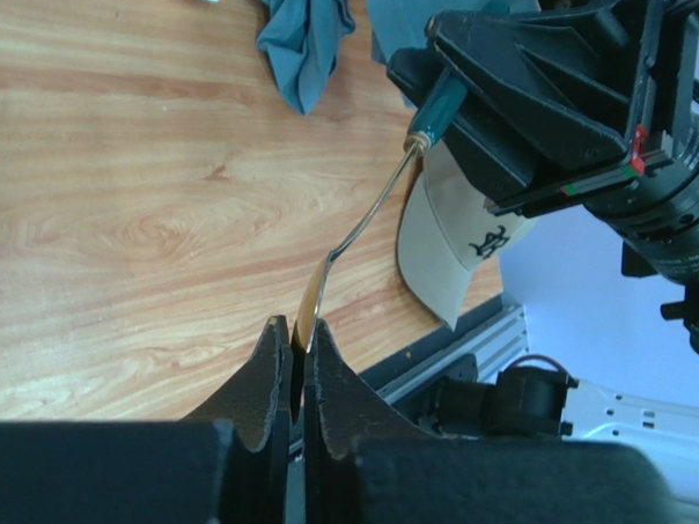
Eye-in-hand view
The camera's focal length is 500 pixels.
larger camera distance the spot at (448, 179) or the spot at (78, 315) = the spot at (448, 179)
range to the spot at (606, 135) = 18 centimetres
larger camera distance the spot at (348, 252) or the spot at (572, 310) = the spot at (572, 310)
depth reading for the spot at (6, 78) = 26 centimetres
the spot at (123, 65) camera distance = 32 centimetres
